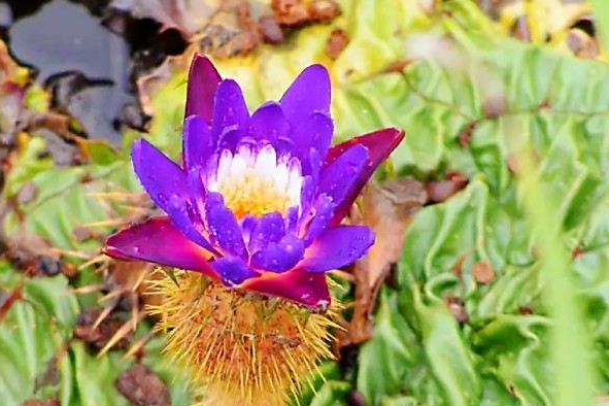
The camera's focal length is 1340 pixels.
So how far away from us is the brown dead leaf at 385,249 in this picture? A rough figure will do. Approximately 11 inches.
